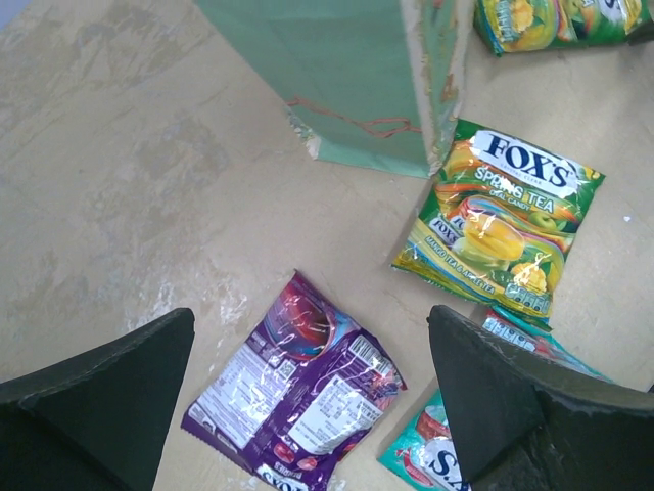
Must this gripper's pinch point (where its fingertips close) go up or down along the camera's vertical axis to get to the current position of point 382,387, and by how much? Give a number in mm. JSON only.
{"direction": "down", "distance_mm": 83}

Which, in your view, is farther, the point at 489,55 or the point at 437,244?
the point at 489,55

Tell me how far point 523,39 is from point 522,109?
0.197 feet

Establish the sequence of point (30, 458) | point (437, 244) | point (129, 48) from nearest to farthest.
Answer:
1. point (30, 458)
2. point (437, 244)
3. point (129, 48)

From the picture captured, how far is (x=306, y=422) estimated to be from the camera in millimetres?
309

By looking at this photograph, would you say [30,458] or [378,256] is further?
[378,256]

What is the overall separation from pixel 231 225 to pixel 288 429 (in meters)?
0.183

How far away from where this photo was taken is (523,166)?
34.1cm

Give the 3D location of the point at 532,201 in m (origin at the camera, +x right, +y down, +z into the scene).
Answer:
(0.171, -0.041, 0.336)

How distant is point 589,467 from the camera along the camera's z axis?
6.0cm

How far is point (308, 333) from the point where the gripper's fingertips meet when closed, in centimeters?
18.5

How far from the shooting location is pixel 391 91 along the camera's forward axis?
211 millimetres

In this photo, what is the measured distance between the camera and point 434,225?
333 mm

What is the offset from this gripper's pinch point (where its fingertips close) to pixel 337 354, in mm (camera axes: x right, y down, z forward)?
(13, 60, 170)

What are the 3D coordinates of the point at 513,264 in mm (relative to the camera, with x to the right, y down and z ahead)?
(147, 13, 321)

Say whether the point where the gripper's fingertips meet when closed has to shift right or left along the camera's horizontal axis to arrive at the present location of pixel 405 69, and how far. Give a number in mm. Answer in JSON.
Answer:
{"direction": "right", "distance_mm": 43}

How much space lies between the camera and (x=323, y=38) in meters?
0.170

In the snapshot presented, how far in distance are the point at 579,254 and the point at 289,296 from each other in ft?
0.845

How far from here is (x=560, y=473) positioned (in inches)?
2.62

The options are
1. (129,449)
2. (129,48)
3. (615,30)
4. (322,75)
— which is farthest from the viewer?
(129,48)

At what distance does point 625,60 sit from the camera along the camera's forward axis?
14.69 inches

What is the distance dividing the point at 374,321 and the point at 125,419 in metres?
0.266

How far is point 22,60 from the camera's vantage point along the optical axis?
1.354ft

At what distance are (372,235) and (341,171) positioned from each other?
0.067 meters

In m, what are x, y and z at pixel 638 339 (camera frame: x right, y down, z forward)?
(0.260, 0.076, 0.333)

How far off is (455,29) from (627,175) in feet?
0.807
